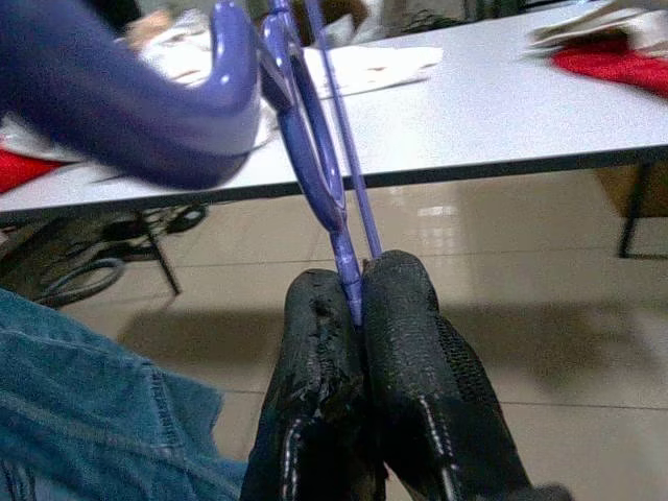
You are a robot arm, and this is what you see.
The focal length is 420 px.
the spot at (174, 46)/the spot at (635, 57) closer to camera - the spot at (635, 57)
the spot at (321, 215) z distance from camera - 8.9 cm
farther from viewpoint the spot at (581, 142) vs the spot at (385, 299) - the spot at (581, 142)
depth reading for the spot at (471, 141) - 43.3 cm
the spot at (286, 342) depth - 6.8 cm
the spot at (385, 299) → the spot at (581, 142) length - 43.0 cm
